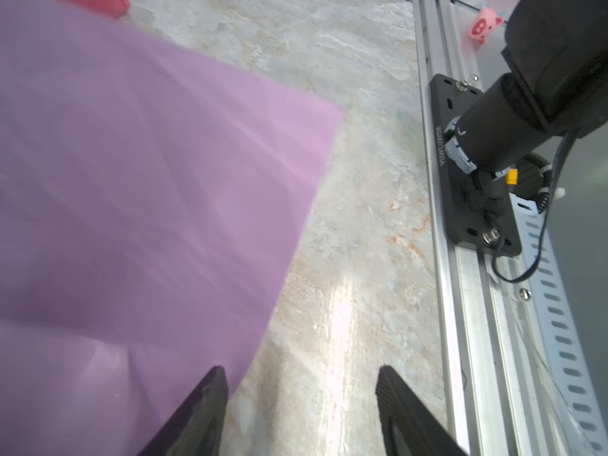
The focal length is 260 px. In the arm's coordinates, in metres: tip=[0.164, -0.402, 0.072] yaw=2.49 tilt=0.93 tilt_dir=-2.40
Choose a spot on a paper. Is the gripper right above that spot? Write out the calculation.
Paper: pixel (131, 163)
Spot straight below the gripper: (281, 369)
Offset right in the image ≈ -0.106 m
Offset up in the image ≈ 0.116 m
Image right, in the arm's axes = (cos(yaw), sin(yaw)) = (cos(2.49), sin(2.49)) = (-0.795, 0.606)
Image up, in the arm's axes = (-sin(yaw), cos(yaw)) = (-0.606, -0.795)
Move = offset right × image right + offset up × image up = -0.106 × (-0.795, 0.606) + 0.116 × (-0.606, -0.795) = (0.014, -0.156) m
Target = tip + move = (0.164, -0.402) + (0.014, -0.156) = (0.178, -0.558) m
Length of the move = √(0.014² + (-0.156)²) = 0.157 m
Lined up (within 0.02 m)? 0.157 ≥ 0.02, so no
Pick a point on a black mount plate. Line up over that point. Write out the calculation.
Black mount plate: pixel (466, 225)
Spot straight below the gripper: (281, 369)
Offset right in the image ≈ 0.154 m
Offset up in the image ≈ 0.102 m
Image right, in the arm's axes = (cos(yaw), sin(yaw)) = (cos(2.49), sin(2.49)) = (-0.795, 0.606)
Image up, in the arm's axes = (-sin(yaw), cos(yaw)) = (-0.606, -0.795)
Move = offset right × image right + offset up × image up = 0.154 × (-0.795, 0.606) + 0.102 × (-0.606, -0.795) = (-0.184, 0.012) m
Target = tip + move = (0.164, -0.402) + (-0.184, 0.012) = (-0.020, -0.390) m
Length of the move = √((-0.184)² + 0.012²) = 0.184 m
Lined up before moving (within 0.02 m)? 0.184 ≥ 0.02, so no
